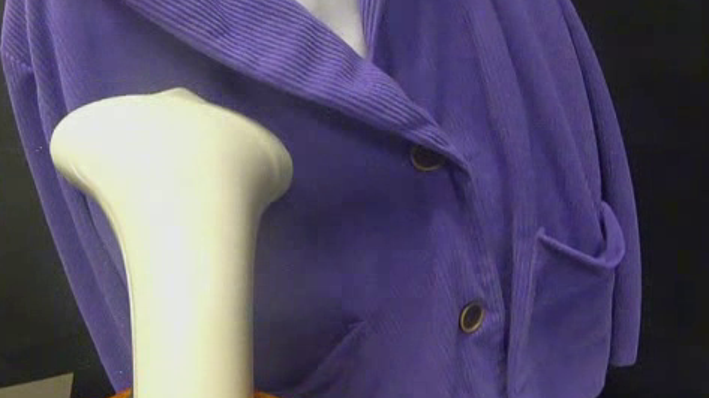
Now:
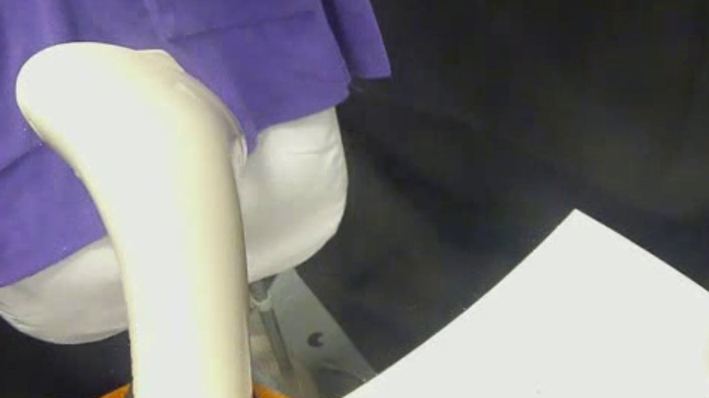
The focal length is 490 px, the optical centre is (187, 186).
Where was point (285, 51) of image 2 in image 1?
[584, 371]
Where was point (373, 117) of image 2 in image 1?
hidden
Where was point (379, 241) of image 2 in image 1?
out of view
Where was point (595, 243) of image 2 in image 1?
out of view
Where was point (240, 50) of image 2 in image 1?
[558, 378]
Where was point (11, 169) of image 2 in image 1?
out of view
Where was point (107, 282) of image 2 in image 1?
out of view
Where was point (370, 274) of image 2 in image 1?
out of view
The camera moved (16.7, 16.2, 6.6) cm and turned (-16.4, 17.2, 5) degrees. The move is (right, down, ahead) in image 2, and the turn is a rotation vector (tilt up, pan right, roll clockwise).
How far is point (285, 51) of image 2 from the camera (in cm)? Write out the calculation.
Same point in image 1: (584, 371)
Lens distortion: too large to triangulate
Estimated depth ≈ 32.9 cm
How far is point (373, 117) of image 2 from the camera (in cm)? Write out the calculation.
Same point in image 1: hidden, so can't triangulate
Estimated depth ≈ 92.9 cm
